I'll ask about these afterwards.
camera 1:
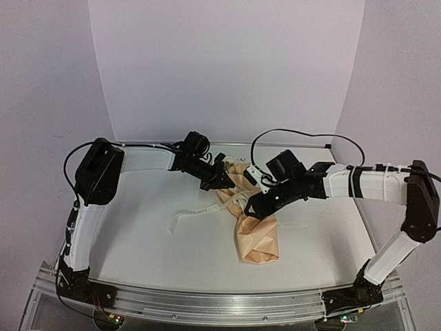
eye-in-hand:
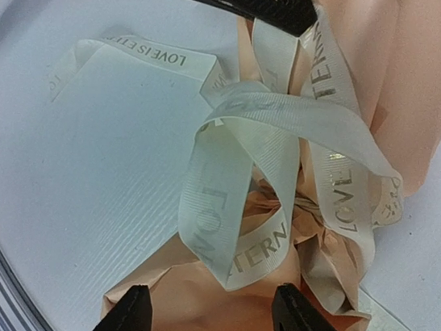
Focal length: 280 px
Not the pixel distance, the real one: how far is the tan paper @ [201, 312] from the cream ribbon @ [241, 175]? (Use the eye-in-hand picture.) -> 9.0 cm
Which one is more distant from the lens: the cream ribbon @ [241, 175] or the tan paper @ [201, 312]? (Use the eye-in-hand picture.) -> the tan paper
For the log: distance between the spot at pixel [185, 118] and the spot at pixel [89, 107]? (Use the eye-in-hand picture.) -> 10.3 cm
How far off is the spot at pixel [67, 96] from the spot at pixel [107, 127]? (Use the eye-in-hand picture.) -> 7.0 cm
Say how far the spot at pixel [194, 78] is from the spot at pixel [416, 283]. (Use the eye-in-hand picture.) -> 25.1 cm
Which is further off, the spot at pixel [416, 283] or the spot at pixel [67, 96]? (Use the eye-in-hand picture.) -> the spot at pixel [67, 96]
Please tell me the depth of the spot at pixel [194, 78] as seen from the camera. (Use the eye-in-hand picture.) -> 22.7 cm
